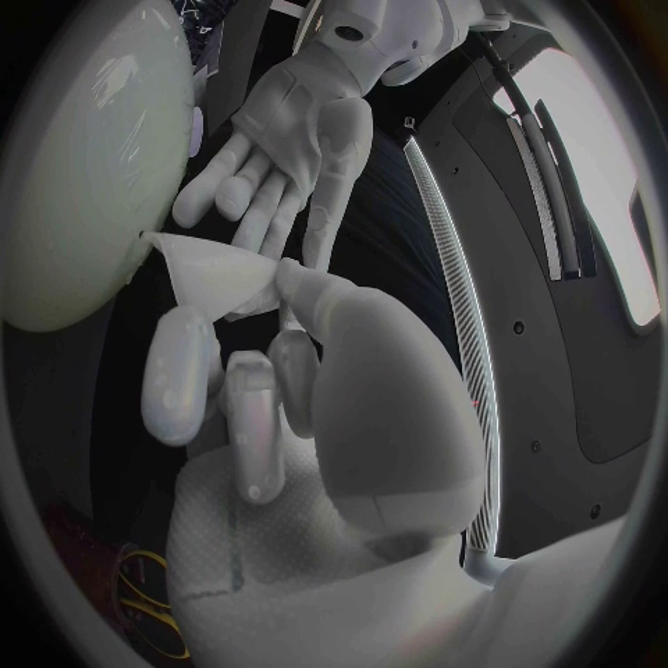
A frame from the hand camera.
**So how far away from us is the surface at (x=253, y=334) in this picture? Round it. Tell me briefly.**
Relative to the camera, the surface at (x=253, y=334) sits at a depth of 0.56m.

